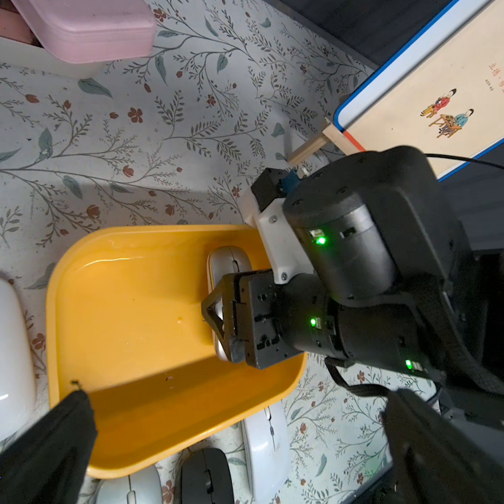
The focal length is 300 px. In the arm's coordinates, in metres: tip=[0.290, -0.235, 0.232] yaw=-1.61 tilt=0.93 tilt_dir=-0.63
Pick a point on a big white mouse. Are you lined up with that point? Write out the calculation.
Big white mouse: pixel (226, 260)
Going straight down, the gripper lands at: (90, 350)
Error right in the image ≈ 0.123 m
Error up in the image ≈ 0.081 m
Image right, in the arm's axes = (cos(yaw), sin(yaw)) = (cos(-1.61), sin(-1.61)) = (-0.039, -0.999)
Image up, in the arm's axes = (-sin(yaw), cos(yaw)) = (0.999, -0.039)
Move = error right × image right + error up × image up = 0.123 × (-0.039, -0.999) + 0.081 × (0.999, -0.039) = (0.076, -0.126) m
Goal = tip + move = (0.290, -0.235) + (0.076, -0.126) = (0.366, -0.361) m
Distance to move = √(0.076² + (-0.126)²) = 0.147 m
Lined up (within 0.02 m)? 0.147 ≥ 0.02, so no
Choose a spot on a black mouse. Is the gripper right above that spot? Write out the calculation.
Black mouse: pixel (205, 474)
Going straight down, the gripper lands at: (90, 350)
Error right in the image ≈ 0.112 m
Error up in the image ≈ -0.111 m
Image right, in the arm's axes = (cos(yaw), sin(yaw)) = (cos(-1.61), sin(-1.61)) = (-0.039, -0.999)
Image up, in the arm's axes = (-sin(yaw), cos(yaw)) = (0.999, -0.039)
Move = error right × image right + error up × image up = 0.112 × (-0.039, -0.999) + (-0.111) × (0.999, -0.039) = (-0.115, -0.108) m
Goal = tip + move = (0.290, -0.235) + (-0.115, -0.108) = (0.175, -0.343) m
Distance to move = √((-0.115)² + (-0.108)²) = 0.158 m
Lined up (within 0.02 m)? 0.158 ≥ 0.02, so no
